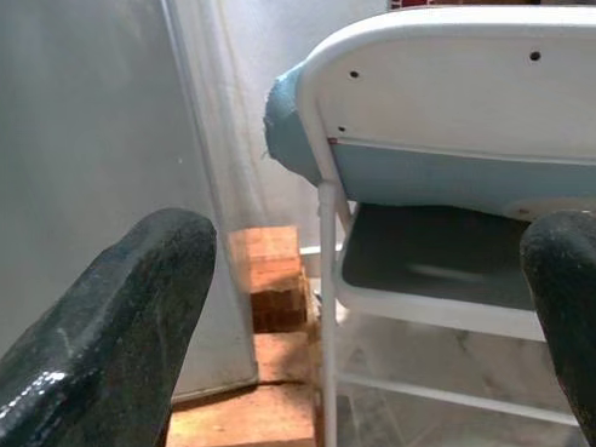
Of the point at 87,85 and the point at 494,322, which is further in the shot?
the point at 494,322

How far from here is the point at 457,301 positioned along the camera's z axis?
57.3cm

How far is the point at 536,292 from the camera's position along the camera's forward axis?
93mm

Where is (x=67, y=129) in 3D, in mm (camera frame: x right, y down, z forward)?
(-215, -88, 461)

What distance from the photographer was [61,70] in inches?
16.99

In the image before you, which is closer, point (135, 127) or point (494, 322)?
point (135, 127)

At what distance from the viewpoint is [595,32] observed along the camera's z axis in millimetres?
328

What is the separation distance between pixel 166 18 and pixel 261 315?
60.2 cm

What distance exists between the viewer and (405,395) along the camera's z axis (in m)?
0.90

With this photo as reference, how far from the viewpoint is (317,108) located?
490 millimetres

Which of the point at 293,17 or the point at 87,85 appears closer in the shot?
the point at 87,85

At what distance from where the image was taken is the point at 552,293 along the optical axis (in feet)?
0.28

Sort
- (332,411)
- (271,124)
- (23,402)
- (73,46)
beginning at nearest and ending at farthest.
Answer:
(23,402)
(73,46)
(271,124)
(332,411)

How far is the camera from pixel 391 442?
842mm

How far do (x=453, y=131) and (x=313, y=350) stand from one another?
21.85 inches

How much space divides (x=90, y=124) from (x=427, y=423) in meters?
0.73

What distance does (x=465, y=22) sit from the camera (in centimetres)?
35.0

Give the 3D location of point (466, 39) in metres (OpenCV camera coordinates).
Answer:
(0.130, -0.142, 0.361)

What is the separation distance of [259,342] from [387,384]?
21.3cm

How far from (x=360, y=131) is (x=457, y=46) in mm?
158

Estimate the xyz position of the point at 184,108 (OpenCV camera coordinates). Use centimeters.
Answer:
(-10.8, -11.1, 46.9)

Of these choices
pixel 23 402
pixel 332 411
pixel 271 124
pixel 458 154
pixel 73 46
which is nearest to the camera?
pixel 23 402

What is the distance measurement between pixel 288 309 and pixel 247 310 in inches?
7.49
